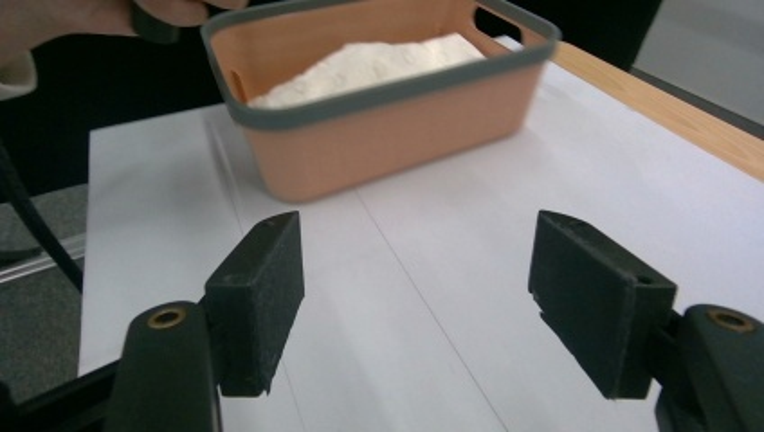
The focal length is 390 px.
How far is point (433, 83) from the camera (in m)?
0.27
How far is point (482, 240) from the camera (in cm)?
28.0
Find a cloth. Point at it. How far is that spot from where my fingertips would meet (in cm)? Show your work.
Where the fingertips would meet: at (412, 238), depth: about 11.2 cm
Cloth: at (372, 63), depth: about 37.6 cm
Ahead = object depth - fingertip depth = 37.6 - 11.2 = 26.4 cm
Right of the fingertips: about -1.8 cm
Down from the fingertips: about -15.2 cm
Total distance = sqrt(ahead^2 + right^2 + down^2) = sqrt(26.4^2 + (-1.8)^2 + (-15.2)^2) = 30.5 cm
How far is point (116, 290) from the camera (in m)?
0.26
